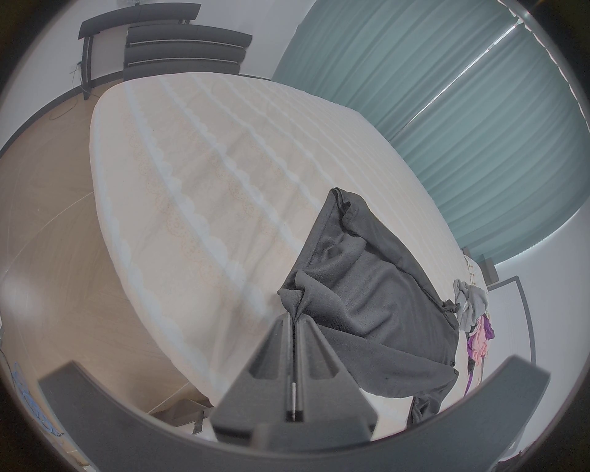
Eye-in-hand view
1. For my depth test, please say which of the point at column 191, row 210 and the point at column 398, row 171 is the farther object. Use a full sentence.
For the point at column 191, row 210 versus the point at column 398, row 171, the deeper object is the point at column 398, row 171.
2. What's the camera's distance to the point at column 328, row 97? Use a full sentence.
From the viewpoint of this photo, the point at column 328, row 97 is 1331mm away.
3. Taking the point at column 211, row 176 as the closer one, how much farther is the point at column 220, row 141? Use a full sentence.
In this image, the point at column 220, row 141 is behind the point at column 211, row 176 by roughly 29mm.
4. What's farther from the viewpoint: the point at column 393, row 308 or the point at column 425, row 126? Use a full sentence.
From the camera's viewpoint, the farther of the point at column 393, row 308 and the point at column 425, row 126 is the point at column 425, row 126.
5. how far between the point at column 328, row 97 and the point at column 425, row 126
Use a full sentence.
The distance separating the point at column 328, row 97 and the point at column 425, row 126 is roughly 999mm.
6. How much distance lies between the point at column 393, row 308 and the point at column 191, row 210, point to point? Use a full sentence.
The real-world distance between the point at column 393, row 308 and the point at column 191, row 210 is approximately 291mm.
